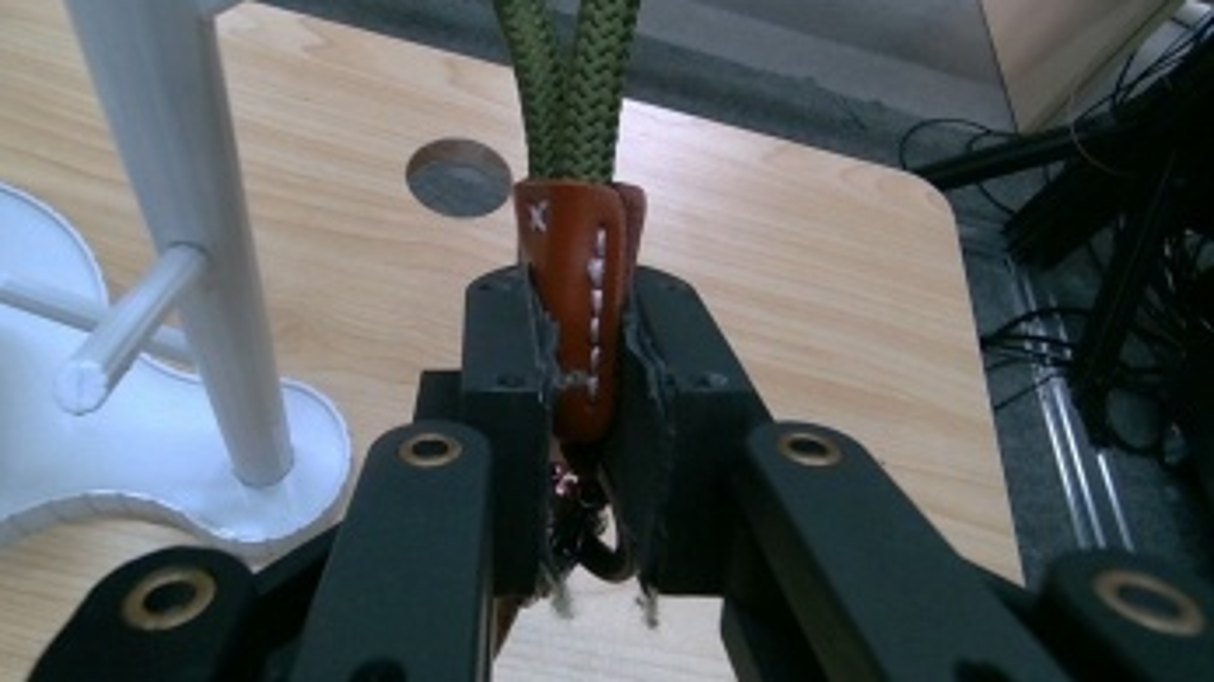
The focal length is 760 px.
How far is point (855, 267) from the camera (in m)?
0.359
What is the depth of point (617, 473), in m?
0.091
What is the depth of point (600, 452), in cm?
9.7
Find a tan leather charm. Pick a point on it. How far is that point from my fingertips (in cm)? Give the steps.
Where the fingertips would meet: at (573, 334), depth ~ 11.2 cm
Tan leather charm: at (579, 215), depth ~ 9.0 cm
Forward = object depth - fingertip depth = 9.0 - 11.2 = -2.2 cm
Right of the fingertips ~ -0.1 cm
Down from the fingertips ~ -1.5 cm
Distance = sqrt(forward**2 + right**2 + down**2) = sqrt((-2.2)**2 + (-0.1)**2 + (-1.5)**2) = 2.7 cm
